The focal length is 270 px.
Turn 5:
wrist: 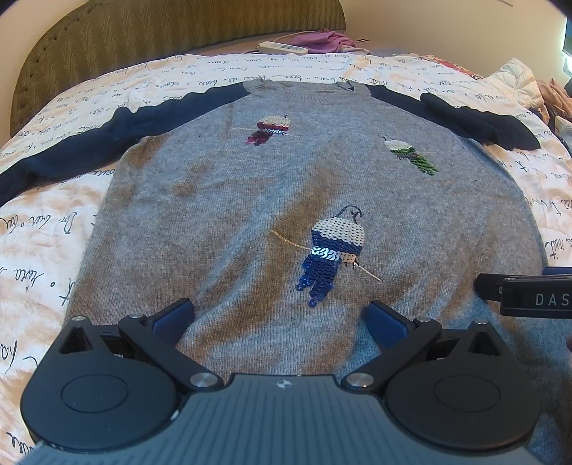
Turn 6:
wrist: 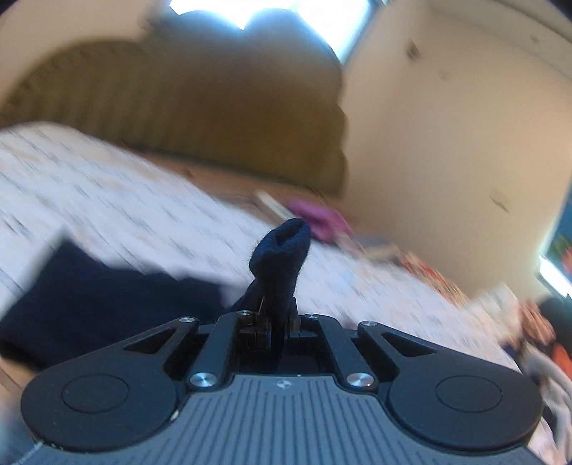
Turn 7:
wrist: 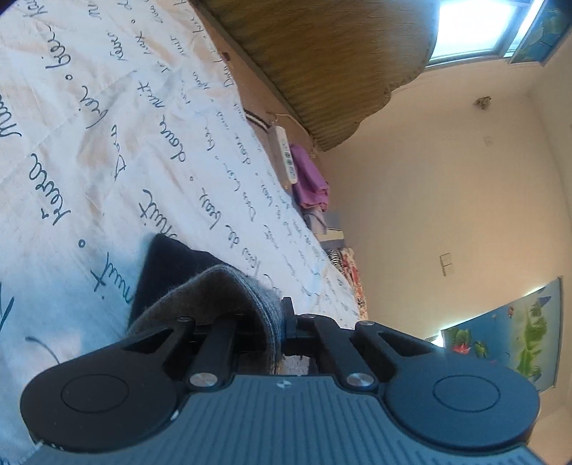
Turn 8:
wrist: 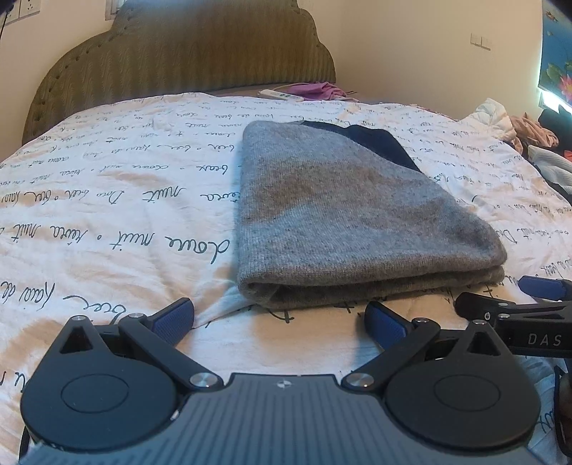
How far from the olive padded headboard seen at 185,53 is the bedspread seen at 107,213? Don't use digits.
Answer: one hundred two centimetres
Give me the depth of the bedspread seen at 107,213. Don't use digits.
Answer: nineteen centimetres
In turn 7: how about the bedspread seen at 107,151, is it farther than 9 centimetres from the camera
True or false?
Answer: true
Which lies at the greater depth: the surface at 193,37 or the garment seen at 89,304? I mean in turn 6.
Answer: the surface at 193,37
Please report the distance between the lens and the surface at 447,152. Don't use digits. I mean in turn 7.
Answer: one hundred seventy-two centimetres
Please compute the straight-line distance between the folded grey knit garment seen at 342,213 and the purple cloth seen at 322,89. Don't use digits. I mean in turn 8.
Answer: ninety-two centimetres
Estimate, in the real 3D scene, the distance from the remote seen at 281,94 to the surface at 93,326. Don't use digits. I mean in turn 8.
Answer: ninety-nine centimetres
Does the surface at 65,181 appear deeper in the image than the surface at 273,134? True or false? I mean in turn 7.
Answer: false
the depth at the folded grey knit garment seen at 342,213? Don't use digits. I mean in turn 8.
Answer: eighteen centimetres
